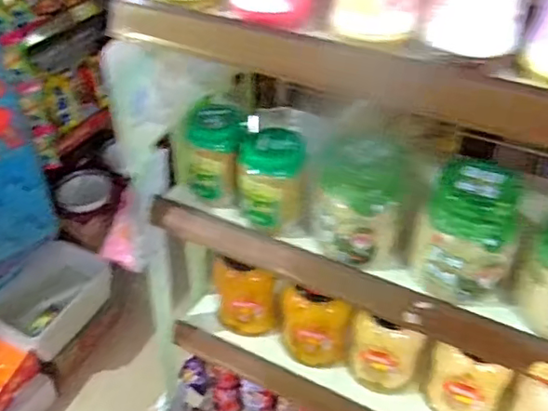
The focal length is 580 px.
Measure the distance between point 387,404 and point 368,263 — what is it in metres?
0.314

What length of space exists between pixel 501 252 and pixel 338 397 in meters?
0.418

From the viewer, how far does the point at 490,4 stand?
1.473ft

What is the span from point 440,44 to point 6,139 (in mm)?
1126

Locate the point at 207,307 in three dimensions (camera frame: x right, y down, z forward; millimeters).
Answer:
(-111, 169, 960)

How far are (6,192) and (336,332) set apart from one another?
98.4 cm

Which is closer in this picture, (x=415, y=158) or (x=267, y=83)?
(x=415, y=158)

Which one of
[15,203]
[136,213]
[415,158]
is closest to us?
[136,213]

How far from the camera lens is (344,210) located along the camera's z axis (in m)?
0.633

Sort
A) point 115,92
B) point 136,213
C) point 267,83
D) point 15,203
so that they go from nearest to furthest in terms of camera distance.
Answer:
point 115,92, point 136,213, point 267,83, point 15,203

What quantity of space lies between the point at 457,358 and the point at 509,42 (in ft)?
1.407

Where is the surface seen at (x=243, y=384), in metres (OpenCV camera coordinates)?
(-0.052, 0.306, 0.988)

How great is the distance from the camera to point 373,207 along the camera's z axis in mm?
630

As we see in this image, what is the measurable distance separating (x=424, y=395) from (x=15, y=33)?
42.38 inches

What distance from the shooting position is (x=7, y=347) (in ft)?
5.181

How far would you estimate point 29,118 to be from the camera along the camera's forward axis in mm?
1330

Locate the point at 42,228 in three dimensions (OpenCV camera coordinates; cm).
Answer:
(-62.5, 6.1, 156.1)

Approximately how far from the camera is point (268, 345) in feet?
2.942

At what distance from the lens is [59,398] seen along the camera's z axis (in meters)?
1.601

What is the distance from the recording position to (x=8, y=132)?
1.314 m

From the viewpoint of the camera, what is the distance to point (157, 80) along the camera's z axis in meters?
0.697

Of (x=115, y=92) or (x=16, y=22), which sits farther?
(x=16, y=22)
